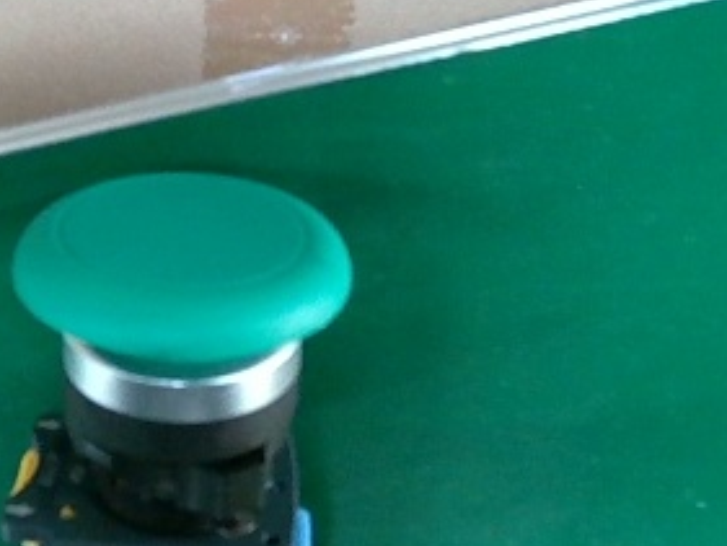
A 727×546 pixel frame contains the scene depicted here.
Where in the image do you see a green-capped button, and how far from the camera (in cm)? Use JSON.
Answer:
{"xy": [179, 407], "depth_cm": 11.9}

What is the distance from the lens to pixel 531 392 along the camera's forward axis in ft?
0.52

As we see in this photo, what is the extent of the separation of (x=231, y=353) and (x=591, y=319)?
0.06 meters

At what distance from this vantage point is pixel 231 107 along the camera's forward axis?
0.448 ft

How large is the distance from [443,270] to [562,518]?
4.6 centimetres

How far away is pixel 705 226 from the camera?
0.15m

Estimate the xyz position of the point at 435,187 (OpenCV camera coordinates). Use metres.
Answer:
(0.010, -0.012, 0.147)

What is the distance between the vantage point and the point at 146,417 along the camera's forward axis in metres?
0.12

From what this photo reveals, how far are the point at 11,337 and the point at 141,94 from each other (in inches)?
2.83

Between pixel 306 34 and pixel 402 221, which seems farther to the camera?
pixel 306 34

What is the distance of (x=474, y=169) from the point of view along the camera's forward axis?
0.482ft

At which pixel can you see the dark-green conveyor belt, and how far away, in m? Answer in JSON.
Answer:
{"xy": [655, 407], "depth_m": 0.160}

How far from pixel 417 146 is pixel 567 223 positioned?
0.03 metres

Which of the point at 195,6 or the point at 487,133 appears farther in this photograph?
the point at 195,6

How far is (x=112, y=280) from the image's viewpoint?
11.6 cm

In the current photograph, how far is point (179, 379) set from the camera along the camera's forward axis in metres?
0.12

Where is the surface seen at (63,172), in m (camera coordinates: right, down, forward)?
(-0.042, -0.014, 0.135)

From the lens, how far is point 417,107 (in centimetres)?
14.2
